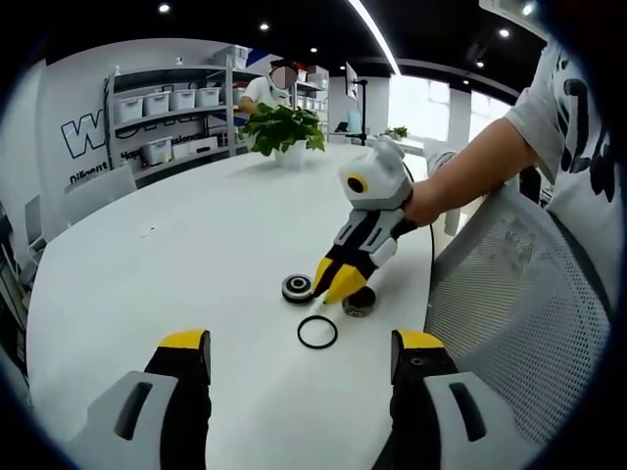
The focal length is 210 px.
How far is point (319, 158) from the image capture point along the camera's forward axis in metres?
1.105

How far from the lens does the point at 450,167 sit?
0.776ft

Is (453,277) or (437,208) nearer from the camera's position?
(437,208)

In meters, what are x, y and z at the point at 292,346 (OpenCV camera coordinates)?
(-0.019, 0.117, 0.203)

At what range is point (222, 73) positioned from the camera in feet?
6.290

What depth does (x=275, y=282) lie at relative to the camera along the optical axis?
11.33 inches

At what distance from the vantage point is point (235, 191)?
62.8 centimetres

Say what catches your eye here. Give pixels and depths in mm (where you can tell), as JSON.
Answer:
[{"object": "loose black rubber ring", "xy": [316, 332]}, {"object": "potted plant", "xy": [282, 127], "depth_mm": 761}]

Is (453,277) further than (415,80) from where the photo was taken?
No

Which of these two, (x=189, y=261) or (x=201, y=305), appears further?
(x=189, y=261)

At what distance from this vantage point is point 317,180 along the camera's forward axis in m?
0.711

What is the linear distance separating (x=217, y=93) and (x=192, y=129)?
29.40 inches

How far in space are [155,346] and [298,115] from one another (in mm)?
910

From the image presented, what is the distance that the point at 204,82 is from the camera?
1.980 m

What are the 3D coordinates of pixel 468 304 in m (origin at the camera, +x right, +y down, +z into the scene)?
(0.213, 0.088, 0.207)

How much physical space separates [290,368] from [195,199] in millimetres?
590

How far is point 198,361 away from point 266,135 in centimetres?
87.5

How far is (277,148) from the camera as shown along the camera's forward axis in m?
0.818
